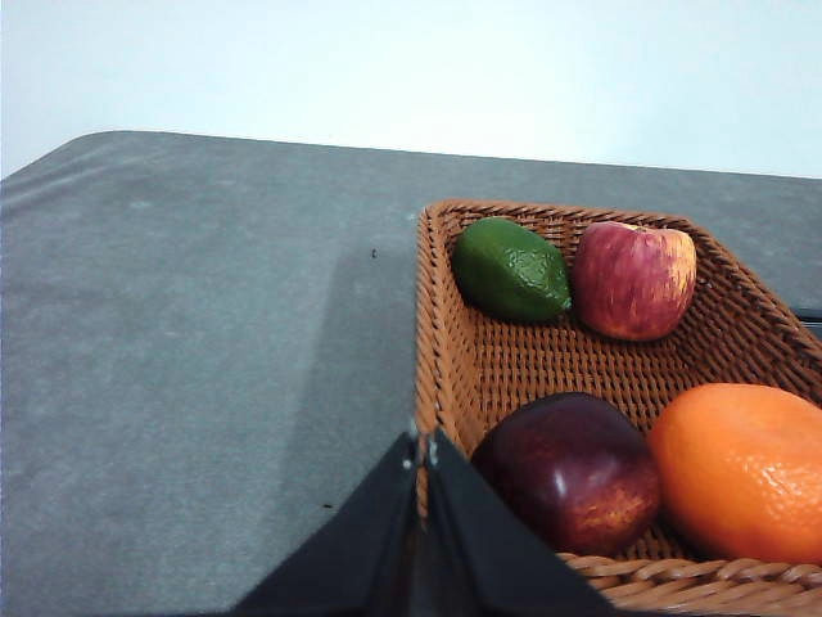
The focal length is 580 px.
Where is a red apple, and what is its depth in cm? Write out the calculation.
Location: (635, 273)
Edge pixels: (625, 338), (639, 227)
Span in the image = sqrt((639 - 625)^2 + (338 - 227)^2) = 112 px
True span: about 6.5 cm
Distance from the camera = focal length * true span / span in the image = 580 * 6.5 / 112 = 33.7 cm
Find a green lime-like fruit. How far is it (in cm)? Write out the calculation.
Location: (509, 270)
Edge pixels: (456, 245), (571, 303)
Span in the image = sqrt((571 - 456)^2 + (303 - 245)^2) = 129 px
True span: about 8.1 cm
Distance from the camera = focal length * true span / span in the image = 580 * 8.1 / 129 = 36.4 cm
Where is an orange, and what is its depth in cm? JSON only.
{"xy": [735, 446], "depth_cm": 21.2}
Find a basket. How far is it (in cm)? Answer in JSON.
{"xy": [483, 365], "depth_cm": 33.6}
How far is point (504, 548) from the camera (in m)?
0.081
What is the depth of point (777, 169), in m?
0.726
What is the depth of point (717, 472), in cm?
21.0
